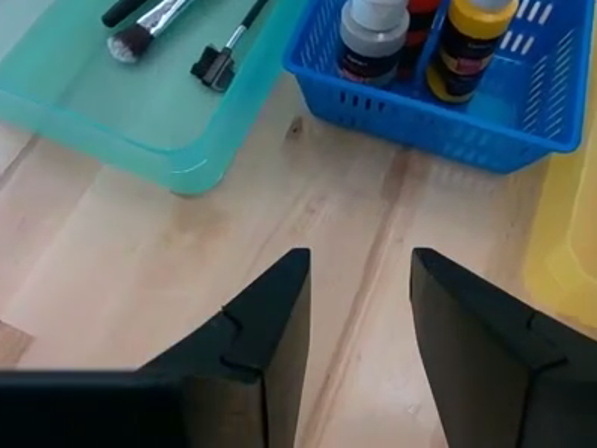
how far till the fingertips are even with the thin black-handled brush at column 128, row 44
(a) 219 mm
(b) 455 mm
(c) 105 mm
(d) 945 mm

a

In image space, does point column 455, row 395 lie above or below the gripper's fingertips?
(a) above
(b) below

b

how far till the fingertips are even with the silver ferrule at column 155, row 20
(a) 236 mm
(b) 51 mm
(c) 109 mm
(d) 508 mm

a

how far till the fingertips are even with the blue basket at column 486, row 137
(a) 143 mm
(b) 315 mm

a

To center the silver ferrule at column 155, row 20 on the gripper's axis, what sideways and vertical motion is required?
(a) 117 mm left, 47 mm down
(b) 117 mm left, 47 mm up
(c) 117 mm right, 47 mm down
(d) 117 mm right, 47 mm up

b

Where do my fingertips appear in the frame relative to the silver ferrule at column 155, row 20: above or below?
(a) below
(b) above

a

